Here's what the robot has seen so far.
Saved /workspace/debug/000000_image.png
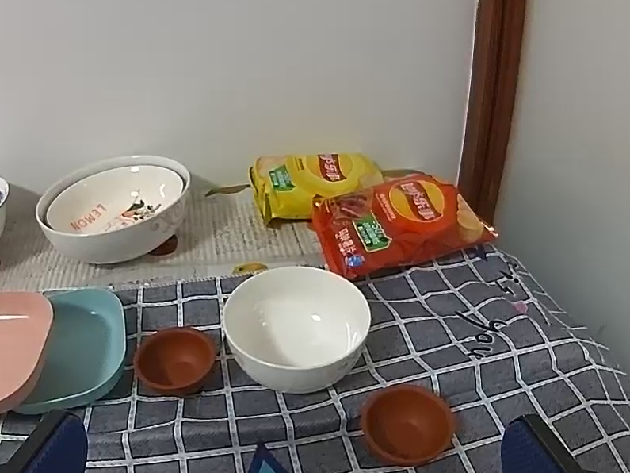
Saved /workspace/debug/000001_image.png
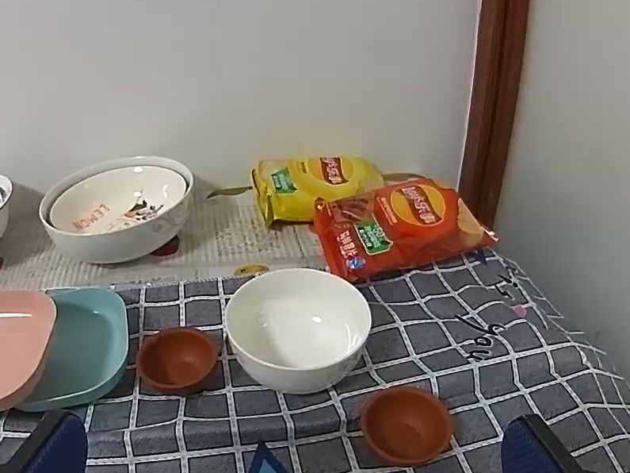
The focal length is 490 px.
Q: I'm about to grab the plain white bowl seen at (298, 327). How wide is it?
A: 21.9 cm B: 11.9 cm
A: B
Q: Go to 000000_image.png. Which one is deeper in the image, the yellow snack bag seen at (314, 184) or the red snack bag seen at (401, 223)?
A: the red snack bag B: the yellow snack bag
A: B
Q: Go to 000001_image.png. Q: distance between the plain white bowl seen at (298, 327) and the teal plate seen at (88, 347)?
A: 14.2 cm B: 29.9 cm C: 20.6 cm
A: C
